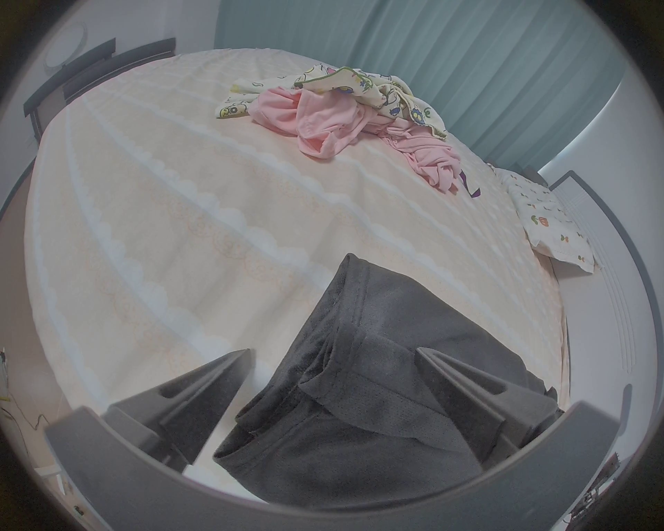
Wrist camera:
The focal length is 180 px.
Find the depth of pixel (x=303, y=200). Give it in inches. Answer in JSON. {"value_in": 6.1}
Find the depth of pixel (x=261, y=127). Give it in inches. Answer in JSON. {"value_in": 7.4}
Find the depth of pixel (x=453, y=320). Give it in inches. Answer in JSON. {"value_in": 5.2}
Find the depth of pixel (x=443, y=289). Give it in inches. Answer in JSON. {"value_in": 6.6}
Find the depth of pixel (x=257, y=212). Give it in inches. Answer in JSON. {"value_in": 5.3}
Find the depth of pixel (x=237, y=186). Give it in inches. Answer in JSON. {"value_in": 5.5}
